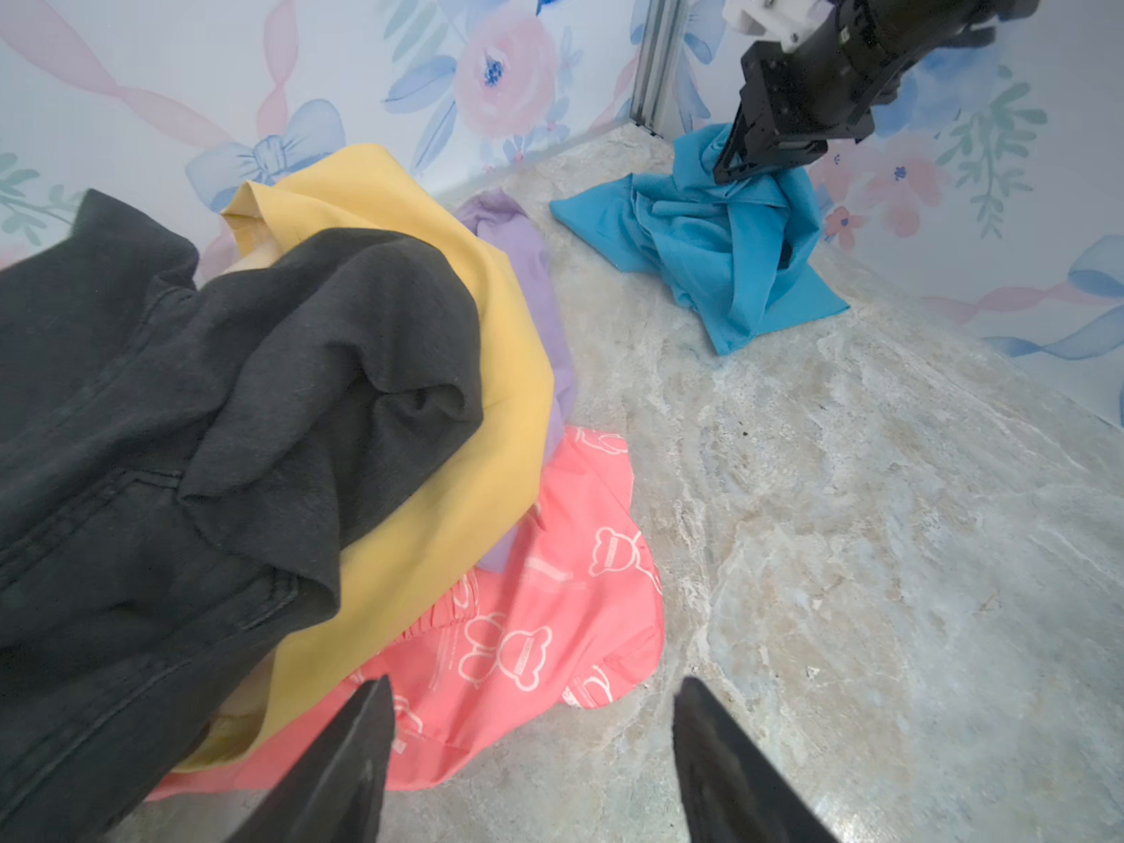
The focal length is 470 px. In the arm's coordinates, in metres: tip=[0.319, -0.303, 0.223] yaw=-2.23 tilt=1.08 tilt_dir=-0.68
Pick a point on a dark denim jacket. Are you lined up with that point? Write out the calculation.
Dark denim jacket: pixel (86, 401)
Going straight down, the gripper lands at: (517, 757)
Gap right in the image ≈ -0.180 m
Gap up in the image ≈ 0.112 m
Image right, in the arm's axes = (cos(yaw), sin(yaw)) = (cos(-2.23), sin(-2.23)) = (-0.612, -0.790)
Image up, in the arm's axes = (-sin(yaw), cos(yaw)) = (0.790, -0.612)
Move = gap right · image right + gap up · image up = -0.180 · (-0.612, -0.790) + 0.112 · (0.790, -0.612) = (0.199, 0.074) m
New position = tip + move = (0.319, -0.303) + (0.199, 0.074) = (0.518, -0.229) m
Distance to move = √(0.199² + 0.074²) = 0.212 m
Lined up (within 0.02 m)? 0.212 ≥ 0.02, so no
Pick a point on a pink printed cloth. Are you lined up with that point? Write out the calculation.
Pink printed cloth: pixel (525, 620)
Going straight down, the gripper lands at: (517, 757)
Gap right in the image ≈ 0.004 m
Gap up in the image ≈ 0.060 m
Image right, in the arm's axes = (cos(yaw), sin(yaw)) = (cos(-2.23), sin(-2.23)) = (-0.612, -0.790)
Image up, in the arm's axes = (-sin(yaw), cos(yaw)) = (0.790, -0.612)
Move = gap right · image right + gap up · image up = 0.004 · (-0.612, -0.790) + 0.060 · (0.790, -0.612) = (0.045, -0.040) m
New position = tip + move = (0.319, -0.303) + (0.045, -0.040) = (0.364, -0.343) m
Distance to move = √(0.045² + (-0.040)²) = 0.060 m
Lined up (within 0.02 m)? 0.060 ≥ 0.02, so no
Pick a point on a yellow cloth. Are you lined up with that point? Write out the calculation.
Yellow cloth: pixel (504, 422)
Going straight down, the gripper lands at: (517, 757)
Gap right in the image ≈ -0.009 m
Gap up in the image ≈ 0.142 m
Image right, in the arm's axes = (cos(yaw), sin(yaw)) = (cos(-2.23), sin(-2.23)) = (-0.612, -0.790)
Image up, in the arm's axes = (-sin(yaw), cos(yaw)) = (0.790, -0.612)
Move = gap right · image right + gap up · image up = -0.009 · (-0.612, -0.790) + 0.142 · (0.790, -0.612) = (0.118, -0.080) m
New position = tip + move = (0.319, -0.303) + (0.118, -0.080) = (0.437, -0.383) m
Distance to move = √(0.118² + (-0.080)²) = 0.143 m
Lined up (within 0.02 m)? 0.143 ≥ 0.02, so no
